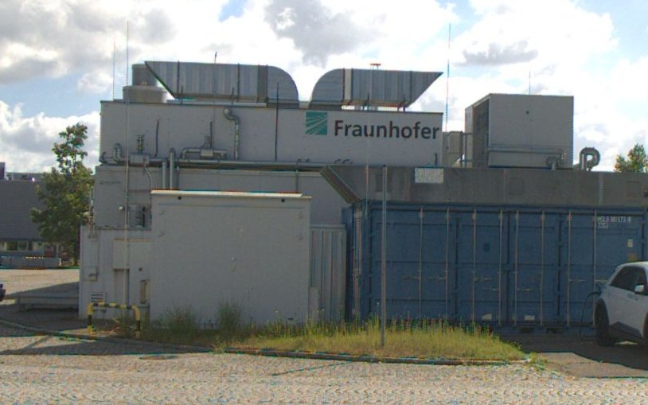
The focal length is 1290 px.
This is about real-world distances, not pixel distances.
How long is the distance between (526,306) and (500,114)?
7.43m

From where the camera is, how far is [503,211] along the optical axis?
86.3ft

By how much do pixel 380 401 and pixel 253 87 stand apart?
61.5 feet

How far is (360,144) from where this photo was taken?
32.5m

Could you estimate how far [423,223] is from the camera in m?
26.2

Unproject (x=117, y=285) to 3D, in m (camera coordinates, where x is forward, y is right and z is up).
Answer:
(29.22, -4.67, -1.79)

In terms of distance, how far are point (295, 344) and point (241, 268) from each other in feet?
11.8

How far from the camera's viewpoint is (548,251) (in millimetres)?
26356

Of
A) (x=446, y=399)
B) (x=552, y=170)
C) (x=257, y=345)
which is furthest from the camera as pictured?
(x=552, y=170)

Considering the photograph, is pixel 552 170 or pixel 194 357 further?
pixel 552 170

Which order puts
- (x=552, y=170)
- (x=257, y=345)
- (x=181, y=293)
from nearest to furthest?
(x=257, y=345), (x=181, y=293), (x=552, y=170)

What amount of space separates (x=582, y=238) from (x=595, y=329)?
1.83 m

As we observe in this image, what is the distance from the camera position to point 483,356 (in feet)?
68.1

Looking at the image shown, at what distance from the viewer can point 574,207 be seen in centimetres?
2641

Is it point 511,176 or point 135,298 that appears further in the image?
point 135,298

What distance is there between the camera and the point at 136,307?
2886 centimetres

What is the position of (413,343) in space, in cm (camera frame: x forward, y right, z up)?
(2165, 152, -227)

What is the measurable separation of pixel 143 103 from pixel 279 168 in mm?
3682

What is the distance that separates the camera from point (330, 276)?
28326 millimetres

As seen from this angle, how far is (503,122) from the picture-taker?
1278 inches

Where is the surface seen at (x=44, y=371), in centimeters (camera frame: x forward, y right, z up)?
(1872, -405, -233)

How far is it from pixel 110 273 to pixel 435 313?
7.78m
